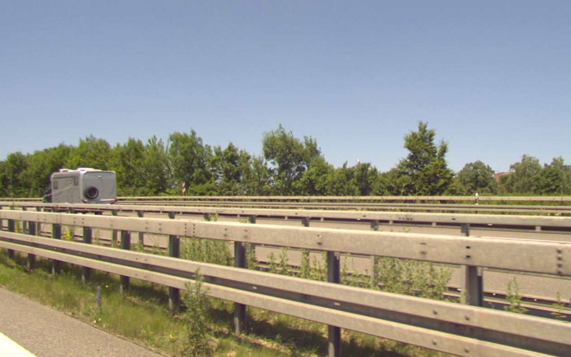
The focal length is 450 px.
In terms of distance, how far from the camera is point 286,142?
34.5 meters

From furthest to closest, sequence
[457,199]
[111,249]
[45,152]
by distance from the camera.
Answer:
[45,152] > [457,199] > [111,249]

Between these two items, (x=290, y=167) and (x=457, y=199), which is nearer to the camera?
(x=457, y=199)

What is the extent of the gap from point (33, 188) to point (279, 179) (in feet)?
144

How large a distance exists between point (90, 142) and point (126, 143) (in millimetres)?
13488

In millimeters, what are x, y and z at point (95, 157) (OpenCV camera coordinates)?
(-23491, -2452, 59618)

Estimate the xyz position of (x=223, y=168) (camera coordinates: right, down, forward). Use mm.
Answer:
(-5343, -846, 40629)

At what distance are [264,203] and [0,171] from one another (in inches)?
2163

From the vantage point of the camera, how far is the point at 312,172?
109ft

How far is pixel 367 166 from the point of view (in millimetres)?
29227

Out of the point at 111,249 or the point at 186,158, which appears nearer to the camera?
the point at 111,249

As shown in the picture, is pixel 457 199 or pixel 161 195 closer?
pixel 457 199

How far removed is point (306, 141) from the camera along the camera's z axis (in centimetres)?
3610

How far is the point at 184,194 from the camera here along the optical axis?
1604 inches

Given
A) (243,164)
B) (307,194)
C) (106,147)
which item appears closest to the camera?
(307,194)

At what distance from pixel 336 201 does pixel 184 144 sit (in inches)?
769

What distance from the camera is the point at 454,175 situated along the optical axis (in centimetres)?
2654

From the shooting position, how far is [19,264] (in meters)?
10.5

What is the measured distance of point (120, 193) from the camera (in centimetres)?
2758

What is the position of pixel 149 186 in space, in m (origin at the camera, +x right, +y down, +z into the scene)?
(-13.80, 0.83, 48.35)

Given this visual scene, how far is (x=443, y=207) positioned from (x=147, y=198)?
2937 cm

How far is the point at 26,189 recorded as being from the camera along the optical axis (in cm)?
6677

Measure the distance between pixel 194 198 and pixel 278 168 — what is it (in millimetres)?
7541
